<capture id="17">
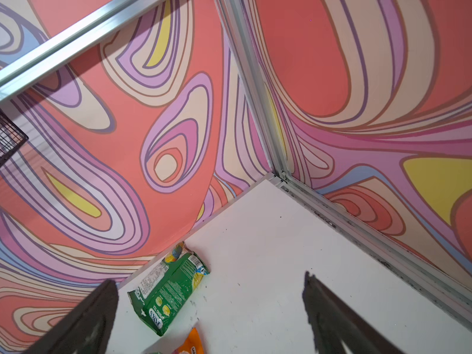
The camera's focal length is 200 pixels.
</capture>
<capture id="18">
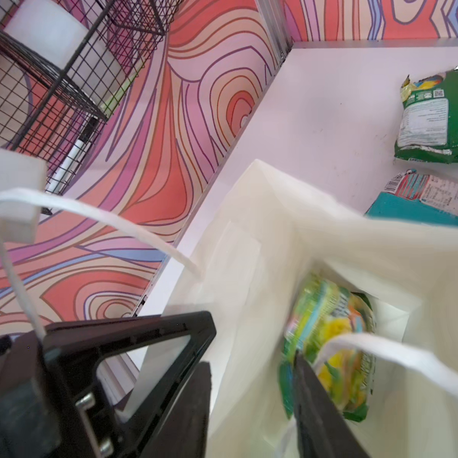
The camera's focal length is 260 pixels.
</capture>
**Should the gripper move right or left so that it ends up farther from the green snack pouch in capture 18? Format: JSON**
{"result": "left"}

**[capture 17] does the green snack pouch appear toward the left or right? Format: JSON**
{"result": "left"}

